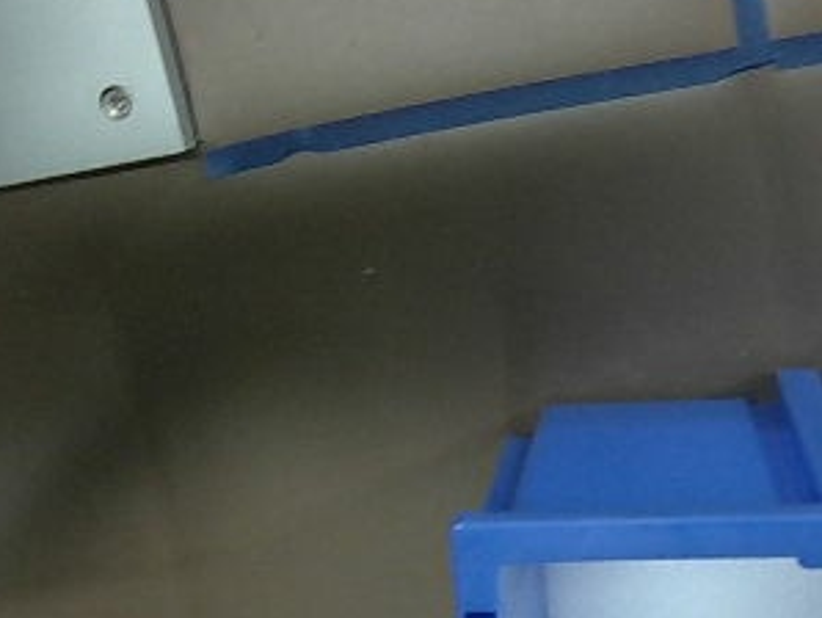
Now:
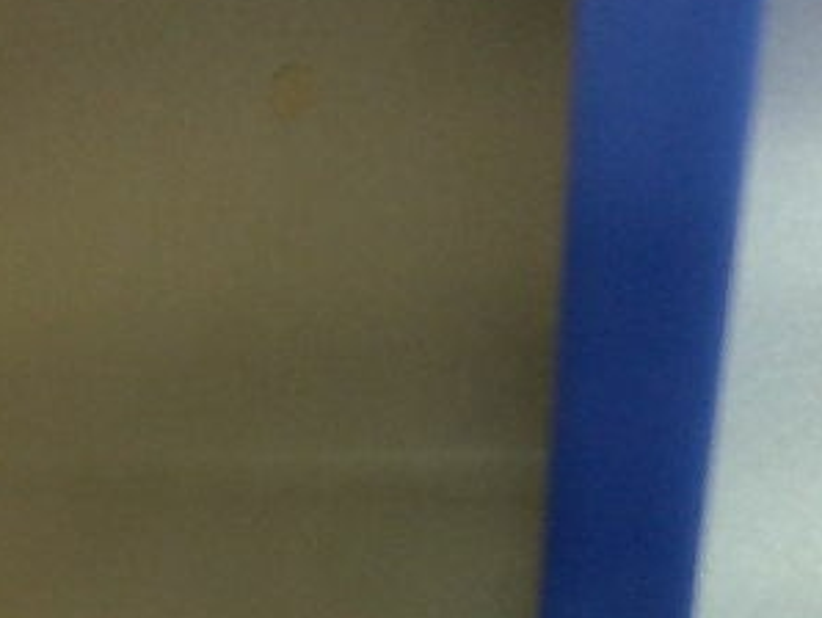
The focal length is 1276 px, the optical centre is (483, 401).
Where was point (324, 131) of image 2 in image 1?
[437, 587]
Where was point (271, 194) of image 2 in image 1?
[415, 616]
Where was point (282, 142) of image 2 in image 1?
[418, 593]
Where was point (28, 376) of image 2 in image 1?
out of view
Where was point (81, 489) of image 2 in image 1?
out of view
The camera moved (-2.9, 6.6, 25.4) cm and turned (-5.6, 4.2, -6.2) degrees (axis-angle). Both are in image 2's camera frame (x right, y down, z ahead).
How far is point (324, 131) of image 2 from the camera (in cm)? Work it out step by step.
Same point in image 1: (437, 587)
Lens distortion: small
With the camera's turn undone = (437, 587) rotated by (5.6, -4.2, 6.2) degrees = (331, 451)
Disparity in y = 451 - 131 = 320 px
Pixels from centre = 451 - 401 = 50 px
Depth = (focal length · move down - pixels from centre · move ahead) / disparity = (1276 · 6.6 - 50 · 25.4) / 320 = (8421.6 - 1270) / 320 = 7151.6 / 320 = 22.3 cm
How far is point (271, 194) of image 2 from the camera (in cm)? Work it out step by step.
Same point in image 1: (415, 616)
Lens distortion: small
With the camera's turn undone = (415, 616) rotated by (5.6, -4.2, 6.2) degrees = (306, 477)
Disparity in y = 477 - 194 = 283 px
Pixels from centre = 477 - 401 = 76 px
Depth = (focal length · move down - pixels from centre · move ahead) / disparity = (1276 · 6.6 - 76 · 25.4) / 283 = (8421.6 - 1930.4) / 283 = 6491.2 / 283 = 22.9 cm
